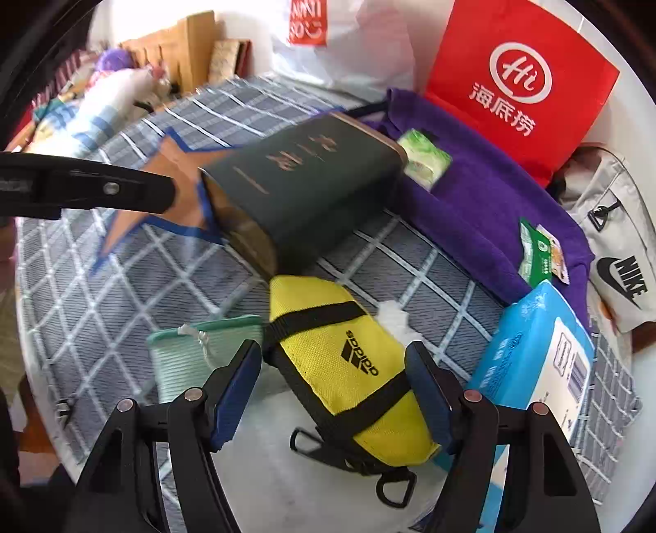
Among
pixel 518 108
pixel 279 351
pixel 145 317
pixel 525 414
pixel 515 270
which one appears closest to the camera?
pixel 525 414

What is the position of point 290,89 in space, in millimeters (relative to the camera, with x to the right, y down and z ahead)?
(-64, -285, 299)

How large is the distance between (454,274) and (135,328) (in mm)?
246

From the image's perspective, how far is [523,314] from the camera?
14.0 cm

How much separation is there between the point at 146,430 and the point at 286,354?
65mm

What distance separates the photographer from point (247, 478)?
0.107 m

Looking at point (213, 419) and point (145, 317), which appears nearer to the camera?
point (213, 419)

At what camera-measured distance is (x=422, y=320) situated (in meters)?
0.169

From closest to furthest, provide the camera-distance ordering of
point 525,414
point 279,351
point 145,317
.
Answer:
point 525,414
point 279,351
point 145,317

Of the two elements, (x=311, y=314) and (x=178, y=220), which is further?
(x=178, y=220)

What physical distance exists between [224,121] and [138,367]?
28.4 cm

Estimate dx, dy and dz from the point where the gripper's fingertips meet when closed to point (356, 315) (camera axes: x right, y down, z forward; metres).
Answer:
(0.011, -0.017, 0.003)

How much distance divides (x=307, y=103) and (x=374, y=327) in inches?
12.24

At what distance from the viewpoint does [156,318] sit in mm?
138

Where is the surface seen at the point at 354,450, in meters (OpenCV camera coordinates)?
(0.008, 0.065, 0.080)

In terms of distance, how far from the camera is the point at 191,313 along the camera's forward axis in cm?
14.6

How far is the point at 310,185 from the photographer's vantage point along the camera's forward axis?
0.415 feet

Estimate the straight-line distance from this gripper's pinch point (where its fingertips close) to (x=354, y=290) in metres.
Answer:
0.053

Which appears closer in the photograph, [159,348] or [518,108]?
[159,348]

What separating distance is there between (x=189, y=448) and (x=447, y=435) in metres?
0.075

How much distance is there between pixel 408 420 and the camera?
0.090 metres

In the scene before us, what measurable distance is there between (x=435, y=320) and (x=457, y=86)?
32.1 cm

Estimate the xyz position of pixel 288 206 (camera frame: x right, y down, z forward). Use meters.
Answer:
(-0.022, -0.036, 0.118)

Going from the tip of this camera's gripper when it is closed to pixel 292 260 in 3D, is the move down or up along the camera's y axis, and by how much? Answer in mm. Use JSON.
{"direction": "up", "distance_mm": 47}

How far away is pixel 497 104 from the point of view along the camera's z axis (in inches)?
8.65

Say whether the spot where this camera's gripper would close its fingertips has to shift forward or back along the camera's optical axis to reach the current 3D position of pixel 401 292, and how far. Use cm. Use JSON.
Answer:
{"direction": "forward", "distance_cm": 4.7}

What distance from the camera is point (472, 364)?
160 millimetres
